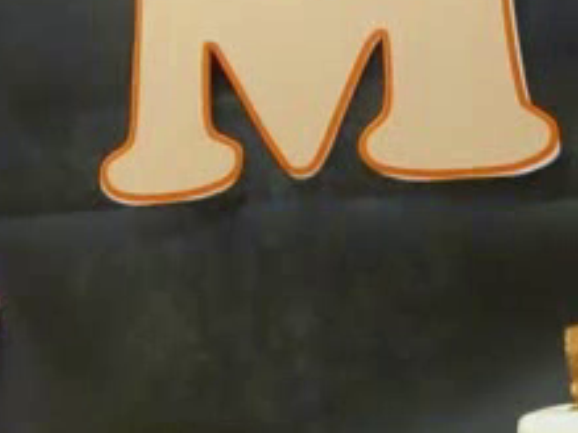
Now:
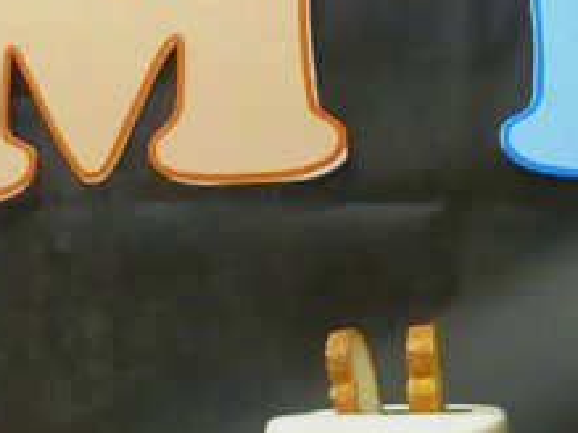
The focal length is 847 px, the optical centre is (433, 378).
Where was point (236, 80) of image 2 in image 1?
[444, 75]
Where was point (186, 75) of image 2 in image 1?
[393, 70]
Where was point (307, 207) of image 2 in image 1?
[521, 202]
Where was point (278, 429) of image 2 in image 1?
[532, 425]
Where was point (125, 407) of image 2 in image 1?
[337, 404]
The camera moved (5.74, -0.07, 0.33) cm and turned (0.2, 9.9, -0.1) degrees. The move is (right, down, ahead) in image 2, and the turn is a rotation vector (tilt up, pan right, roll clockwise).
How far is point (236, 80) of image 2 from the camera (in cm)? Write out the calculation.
Same point in image 1: (444, 75)
Lens distortion: too large to triangulate
Depth by eye ≈ 63.6 cm
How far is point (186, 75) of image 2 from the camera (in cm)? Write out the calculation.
Same point in image 1: (393, 70)
Lens distortion: too large to triangulate
Depth by eye ≈ 63.2 cm
